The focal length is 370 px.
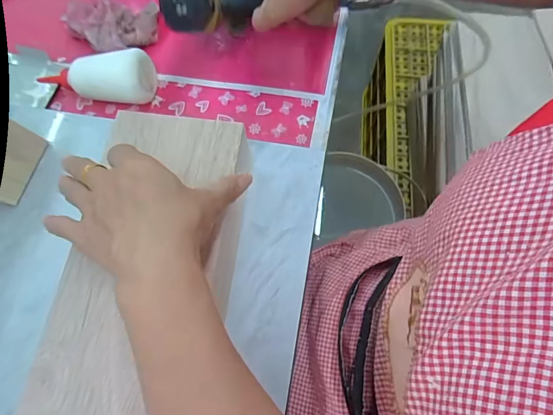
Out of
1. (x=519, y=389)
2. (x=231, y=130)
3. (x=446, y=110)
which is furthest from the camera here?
(x=446, y=110)

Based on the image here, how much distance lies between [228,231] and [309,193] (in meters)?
0.10

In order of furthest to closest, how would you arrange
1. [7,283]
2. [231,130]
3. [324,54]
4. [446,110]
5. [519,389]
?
[446,110]
[324,54]
[7,283]
[231,130]
[519,389]

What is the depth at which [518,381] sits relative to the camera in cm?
14.6

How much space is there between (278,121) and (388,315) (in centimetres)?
28.4

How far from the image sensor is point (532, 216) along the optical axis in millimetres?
173

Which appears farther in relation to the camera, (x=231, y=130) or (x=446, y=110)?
(x=446, y=110)

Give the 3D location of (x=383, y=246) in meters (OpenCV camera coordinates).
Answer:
(0.118, 0.043, 0.405)

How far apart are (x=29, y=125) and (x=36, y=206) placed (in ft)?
0.40

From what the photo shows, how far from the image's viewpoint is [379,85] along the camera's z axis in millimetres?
1046

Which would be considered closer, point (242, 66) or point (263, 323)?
point (263, 323)

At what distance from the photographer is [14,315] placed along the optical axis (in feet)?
1.25

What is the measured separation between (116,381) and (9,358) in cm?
17.8

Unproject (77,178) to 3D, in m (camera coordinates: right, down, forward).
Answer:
(-0.160, -0.023, 0.298)

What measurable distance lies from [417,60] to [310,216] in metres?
0.77

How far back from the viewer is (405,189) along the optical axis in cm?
85.3

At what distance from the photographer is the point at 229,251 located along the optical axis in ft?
1.31

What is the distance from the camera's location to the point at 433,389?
175 mm

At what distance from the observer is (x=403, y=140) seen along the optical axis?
2.944 feet

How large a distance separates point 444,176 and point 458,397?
557 mm

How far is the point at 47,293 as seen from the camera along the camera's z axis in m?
0.38

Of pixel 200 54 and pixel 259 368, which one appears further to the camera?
pixel 200 54

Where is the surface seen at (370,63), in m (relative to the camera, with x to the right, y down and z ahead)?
(0.315, -0.482, 1.239)
